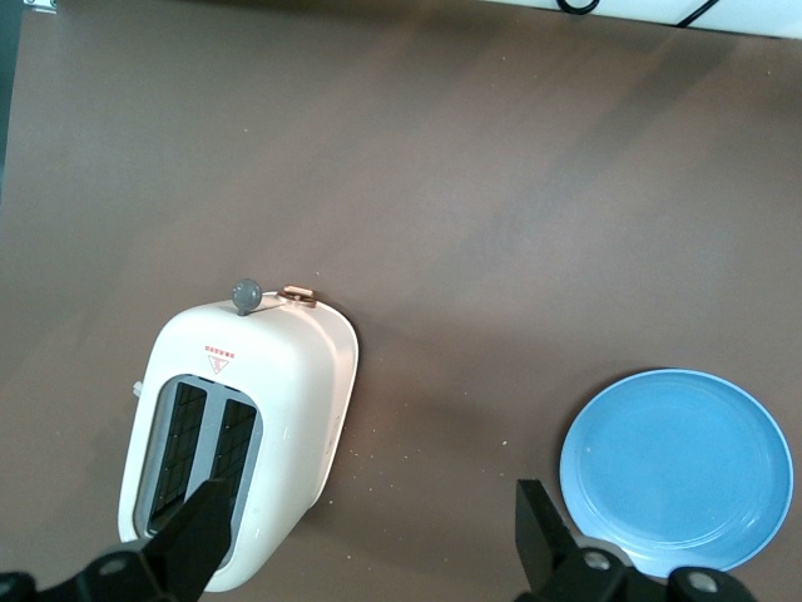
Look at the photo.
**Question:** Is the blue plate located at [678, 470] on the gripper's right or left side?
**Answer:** Right

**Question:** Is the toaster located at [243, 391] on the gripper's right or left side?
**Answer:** Left

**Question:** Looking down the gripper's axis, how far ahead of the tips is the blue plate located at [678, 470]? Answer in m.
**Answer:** 0.289 metres

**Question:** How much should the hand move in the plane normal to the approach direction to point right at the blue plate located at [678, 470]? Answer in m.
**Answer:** 0.272 metres to the right, 0.121 metres down

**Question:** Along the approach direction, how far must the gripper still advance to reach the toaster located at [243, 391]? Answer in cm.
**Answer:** 19.2 centimetres

